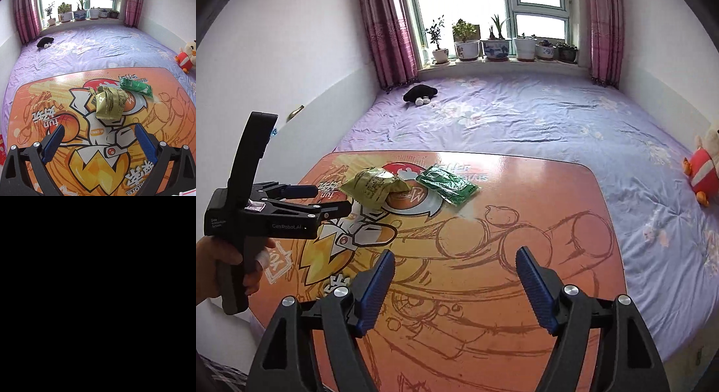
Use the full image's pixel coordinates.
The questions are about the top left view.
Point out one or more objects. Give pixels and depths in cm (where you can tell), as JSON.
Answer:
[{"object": "orange counter", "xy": [43, 105], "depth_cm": 17.6}, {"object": "plush chick", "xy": [191, 56]}, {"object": "olive-green wrapper", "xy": [110, 103], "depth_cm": 13.2}, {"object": "bed", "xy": [94, 49], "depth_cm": 80.8}]

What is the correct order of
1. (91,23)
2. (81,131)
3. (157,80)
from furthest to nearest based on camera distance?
(91,23), (157,80), (81,131)

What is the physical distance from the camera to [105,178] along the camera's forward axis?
105mm

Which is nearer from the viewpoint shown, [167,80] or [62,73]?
[167,80]

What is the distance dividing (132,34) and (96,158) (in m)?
1.662

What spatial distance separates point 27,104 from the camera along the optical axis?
0.174m

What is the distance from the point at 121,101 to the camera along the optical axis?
0.142m

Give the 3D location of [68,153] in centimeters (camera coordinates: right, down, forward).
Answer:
(-5.0, 9.1, 12.7)

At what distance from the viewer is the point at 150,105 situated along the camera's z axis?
0.627 feet

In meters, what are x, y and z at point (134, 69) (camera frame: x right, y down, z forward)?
(0.118, -0.092, 0.271)

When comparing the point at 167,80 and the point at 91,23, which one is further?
the point at 91,23

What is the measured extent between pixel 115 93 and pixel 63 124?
0.106 metres

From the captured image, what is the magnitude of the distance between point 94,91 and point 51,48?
0.953 meters

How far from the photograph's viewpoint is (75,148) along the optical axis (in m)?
0.133

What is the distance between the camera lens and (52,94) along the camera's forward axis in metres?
0.195

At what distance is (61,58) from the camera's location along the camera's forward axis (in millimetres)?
722

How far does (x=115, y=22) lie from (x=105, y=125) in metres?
1.901

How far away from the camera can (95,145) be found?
140 millimetres
